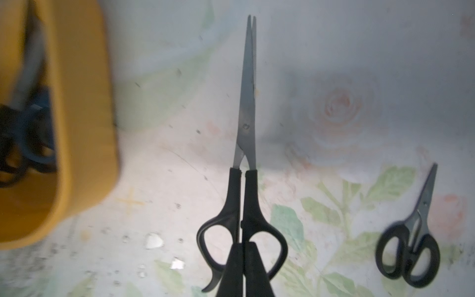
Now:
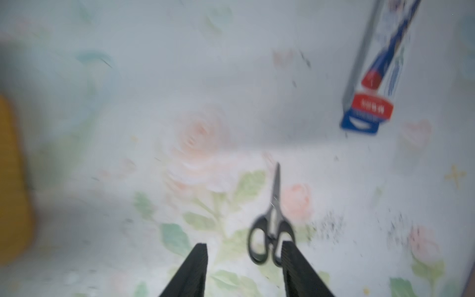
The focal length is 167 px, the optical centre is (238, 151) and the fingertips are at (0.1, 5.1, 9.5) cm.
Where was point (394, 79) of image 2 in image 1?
out of view
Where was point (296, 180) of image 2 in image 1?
[453, 189]
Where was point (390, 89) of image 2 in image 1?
out of view
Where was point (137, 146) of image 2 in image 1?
[258, 103]
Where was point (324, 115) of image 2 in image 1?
out of view
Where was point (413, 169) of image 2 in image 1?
out of view
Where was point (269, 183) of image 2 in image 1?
[417, 185]
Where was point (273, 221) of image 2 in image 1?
[414, 232]
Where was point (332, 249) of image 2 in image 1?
out of view
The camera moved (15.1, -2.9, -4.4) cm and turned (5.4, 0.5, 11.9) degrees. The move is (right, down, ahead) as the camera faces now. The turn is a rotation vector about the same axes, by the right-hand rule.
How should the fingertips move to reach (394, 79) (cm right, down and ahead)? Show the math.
Same point in image 1: out of view, so can't triangulate
Depth ≈ 20.6 cm
Right of the camera ≈ 19.3 cm
Down from the camera ≈ -8.4 cm
From the fingertips = (right, down, depth) - fingertips = (19.3, -8.4, 20.6) - (0.1, 5.1, 9.5) = (19.2, -13.5, 11.1) cm
Would closing now pinch that exact spot? no
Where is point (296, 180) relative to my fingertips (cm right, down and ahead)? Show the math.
Same point in image 1: (453, 189)
Lens distortion: small
With the camera's turn undone = (453, 189) rotated by (-5.4, -0.5, -11.9) degrees = (457, 160)
Shift in x = 457 - 296 = 161 px
Pixels from centre = 457 - 238 = 219 px
Depth = (focal length × move right - pixels from centre × move ahead) / shift = (167 × 15.1 - 219 × (-4.4)) / 161 = (2521.7 - (-963.6)) / 161 = 3485.3 / 161 = 21.6 cm
Right of the camera ≈ 7.6 cm
Down from the camera ≈ 3.4 cm
From the fingertips = (right, down, depth) - fingertips = (7.6, 3.4, 21.6) - (0.1, 5.1, 9.5) = (7.5, -1.7, 12.1) cm
Would closing now pinch that exact spot? no
